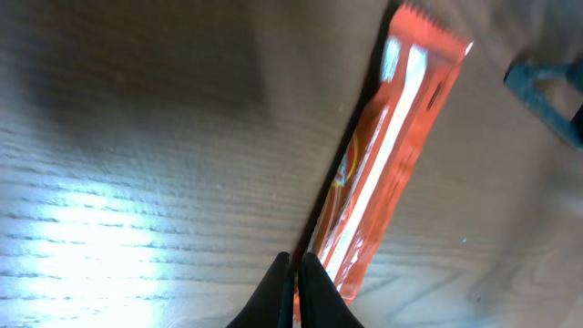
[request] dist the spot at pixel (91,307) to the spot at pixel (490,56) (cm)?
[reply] 27.8 cm
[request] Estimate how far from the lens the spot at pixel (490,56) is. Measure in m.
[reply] 0.207 m
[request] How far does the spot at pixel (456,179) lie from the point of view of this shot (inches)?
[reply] 9.5 in
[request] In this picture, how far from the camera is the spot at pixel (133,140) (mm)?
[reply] 114 mm
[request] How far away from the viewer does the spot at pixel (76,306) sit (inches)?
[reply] 4.9 in
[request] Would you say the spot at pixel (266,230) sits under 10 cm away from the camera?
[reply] no
